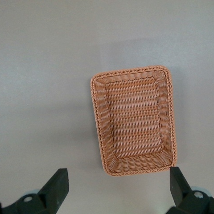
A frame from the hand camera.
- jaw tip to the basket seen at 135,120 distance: 17.2 inches
